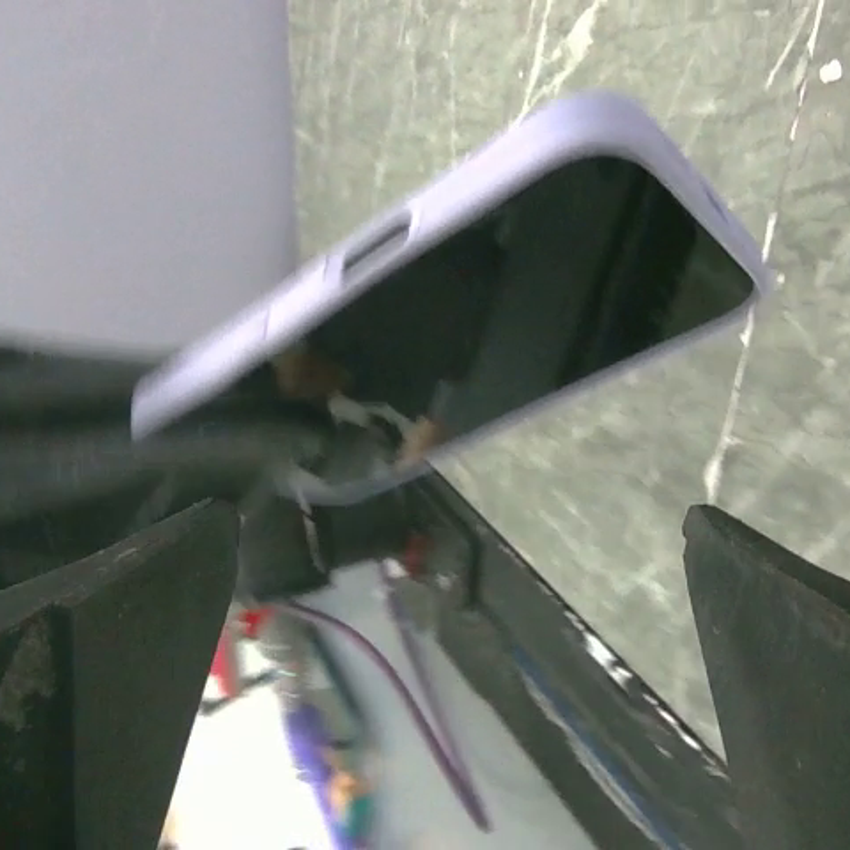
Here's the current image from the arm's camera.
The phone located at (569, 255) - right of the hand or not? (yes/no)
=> Yes
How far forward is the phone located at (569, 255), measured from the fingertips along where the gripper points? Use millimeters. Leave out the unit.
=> 32
